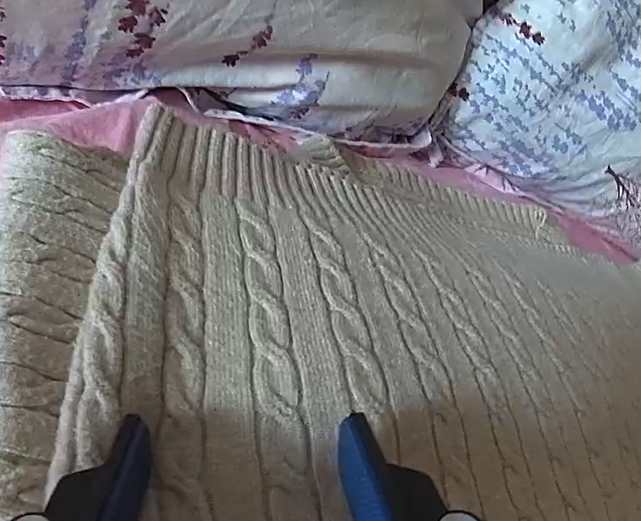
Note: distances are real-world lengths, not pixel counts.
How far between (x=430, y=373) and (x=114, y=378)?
10.0 centimetres

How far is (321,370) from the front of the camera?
0.487 feet

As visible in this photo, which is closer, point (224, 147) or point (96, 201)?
point (96, 201)

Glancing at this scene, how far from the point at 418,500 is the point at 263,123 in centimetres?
23.4

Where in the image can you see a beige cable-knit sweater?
(334, 325)

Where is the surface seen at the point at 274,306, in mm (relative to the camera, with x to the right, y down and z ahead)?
(-14, 14, 160)

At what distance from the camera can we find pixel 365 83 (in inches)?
10.91

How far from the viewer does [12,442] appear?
0.330ft

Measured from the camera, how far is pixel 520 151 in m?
0.358

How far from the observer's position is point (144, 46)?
213 millimetres

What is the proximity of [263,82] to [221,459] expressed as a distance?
7.83 inches

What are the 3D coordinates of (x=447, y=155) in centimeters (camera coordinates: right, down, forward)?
(9.7, -8.0, 38.5)

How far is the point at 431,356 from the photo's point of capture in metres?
0.172

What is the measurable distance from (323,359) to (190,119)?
0.158 m

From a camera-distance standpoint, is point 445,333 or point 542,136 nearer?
point 445,333

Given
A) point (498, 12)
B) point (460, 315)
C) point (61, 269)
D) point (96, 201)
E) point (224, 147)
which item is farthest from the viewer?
point (498, 12)

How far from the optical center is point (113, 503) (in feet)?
0.255

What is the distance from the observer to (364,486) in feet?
0.314
